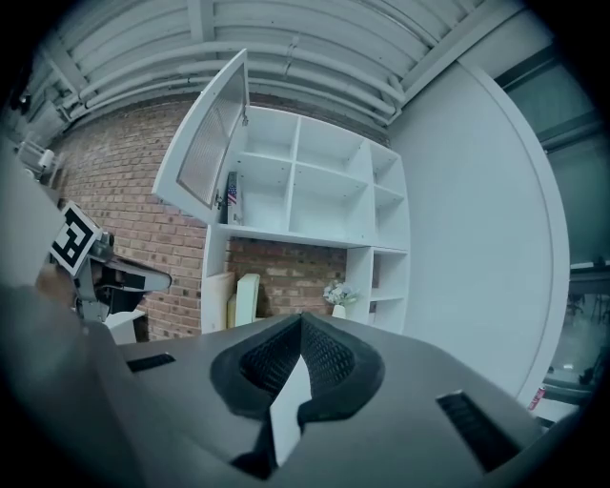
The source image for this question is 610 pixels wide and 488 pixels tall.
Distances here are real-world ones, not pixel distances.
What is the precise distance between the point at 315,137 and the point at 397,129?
106.5 centimetres

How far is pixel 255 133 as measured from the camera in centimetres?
70.7

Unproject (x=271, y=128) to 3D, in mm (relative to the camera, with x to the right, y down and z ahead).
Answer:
(-183, -637, 671)

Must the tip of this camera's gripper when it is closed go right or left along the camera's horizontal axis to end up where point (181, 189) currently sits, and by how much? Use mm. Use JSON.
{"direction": "left", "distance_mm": 267}

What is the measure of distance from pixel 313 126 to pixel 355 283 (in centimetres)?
87.9

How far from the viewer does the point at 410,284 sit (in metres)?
0.89

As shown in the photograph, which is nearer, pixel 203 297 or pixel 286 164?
pixel 203 297

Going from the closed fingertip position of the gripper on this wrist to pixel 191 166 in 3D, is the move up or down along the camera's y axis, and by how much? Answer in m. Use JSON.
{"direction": "up", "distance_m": 0.237}

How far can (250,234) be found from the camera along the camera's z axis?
61.1 cm

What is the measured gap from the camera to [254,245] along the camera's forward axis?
78.0 cm

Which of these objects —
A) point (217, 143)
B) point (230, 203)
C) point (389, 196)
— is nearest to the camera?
point (217, 143)

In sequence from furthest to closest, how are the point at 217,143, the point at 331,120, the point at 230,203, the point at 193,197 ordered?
1. the point at 331,120
2. the point at 230,203
3. the point at 217,143
4. the point at 193,197

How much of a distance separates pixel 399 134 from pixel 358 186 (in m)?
1.04

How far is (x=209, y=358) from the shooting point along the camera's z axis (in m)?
0.04

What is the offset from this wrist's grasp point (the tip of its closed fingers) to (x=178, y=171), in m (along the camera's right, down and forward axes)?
(-0.260, -0.205, 0.124)

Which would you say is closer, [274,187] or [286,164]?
[286,164]

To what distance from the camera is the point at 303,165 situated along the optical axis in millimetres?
580

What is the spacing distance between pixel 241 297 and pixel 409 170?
1457 millimetres

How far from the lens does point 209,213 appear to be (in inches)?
16.47

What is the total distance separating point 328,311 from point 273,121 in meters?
1.16

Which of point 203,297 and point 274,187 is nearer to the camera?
point 203,297

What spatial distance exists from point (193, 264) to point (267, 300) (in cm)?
46.7

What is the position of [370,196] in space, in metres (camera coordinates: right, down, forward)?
(0.332, -0.227, 0.666)

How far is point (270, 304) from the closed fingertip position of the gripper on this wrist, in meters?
0.76

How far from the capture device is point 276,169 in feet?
2.02

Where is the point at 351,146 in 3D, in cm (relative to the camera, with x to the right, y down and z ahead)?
(29.1, -59.2, 76.9)

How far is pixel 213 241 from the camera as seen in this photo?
503 mm
